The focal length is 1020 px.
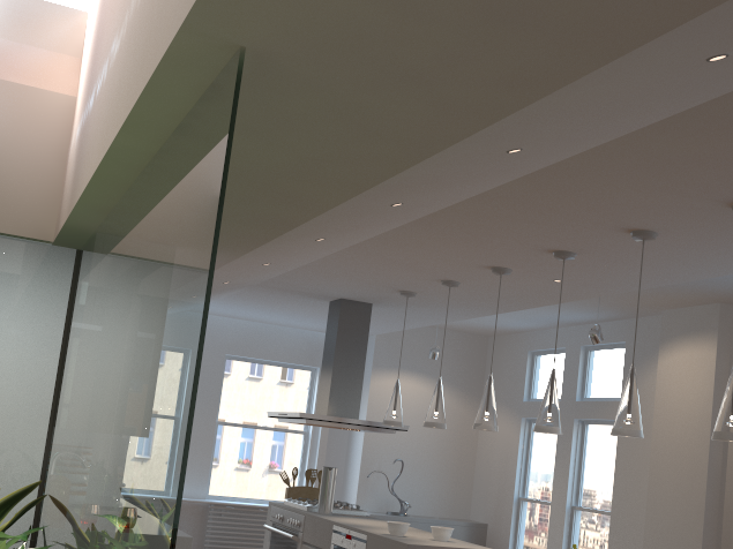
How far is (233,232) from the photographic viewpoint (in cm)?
481

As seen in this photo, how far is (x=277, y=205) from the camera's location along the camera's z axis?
4156 millimetres

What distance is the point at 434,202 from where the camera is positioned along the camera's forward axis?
180 inches

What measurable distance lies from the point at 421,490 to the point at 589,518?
224 cm

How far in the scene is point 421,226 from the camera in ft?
17.6

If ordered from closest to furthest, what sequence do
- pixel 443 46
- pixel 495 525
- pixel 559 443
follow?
pixel 443 46 < pixel 559 443 < pixel 495 525

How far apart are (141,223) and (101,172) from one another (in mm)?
441

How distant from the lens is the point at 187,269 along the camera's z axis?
8.83 feet

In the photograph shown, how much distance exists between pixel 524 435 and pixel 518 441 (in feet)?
0.27

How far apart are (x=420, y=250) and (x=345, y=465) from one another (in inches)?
207

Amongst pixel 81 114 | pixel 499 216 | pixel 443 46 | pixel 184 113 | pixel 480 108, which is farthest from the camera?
pixel 81 114

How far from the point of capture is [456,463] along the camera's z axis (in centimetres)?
1076

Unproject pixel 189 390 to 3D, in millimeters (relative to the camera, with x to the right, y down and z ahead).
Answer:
(-408, 270, 2406)

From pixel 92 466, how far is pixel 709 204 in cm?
268

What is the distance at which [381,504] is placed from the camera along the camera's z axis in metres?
10.4

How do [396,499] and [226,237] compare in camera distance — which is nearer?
[226,237]

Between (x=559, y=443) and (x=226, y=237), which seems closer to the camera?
(x=226, y=237)

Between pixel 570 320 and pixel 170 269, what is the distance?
6.66m

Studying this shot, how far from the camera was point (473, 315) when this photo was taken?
8314mm

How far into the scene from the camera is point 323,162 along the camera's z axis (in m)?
3.44

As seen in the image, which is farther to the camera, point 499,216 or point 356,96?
point 499,216

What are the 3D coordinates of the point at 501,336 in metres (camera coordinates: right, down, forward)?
(1.44, 0.66, 10.80)

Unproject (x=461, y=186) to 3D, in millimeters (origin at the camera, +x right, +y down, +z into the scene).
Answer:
(385, -357, 4151)
